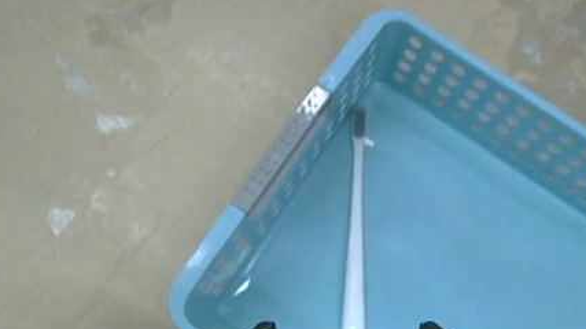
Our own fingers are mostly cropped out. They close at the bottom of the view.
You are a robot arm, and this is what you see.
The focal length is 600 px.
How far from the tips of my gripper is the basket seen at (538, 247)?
About 28.3 cm.
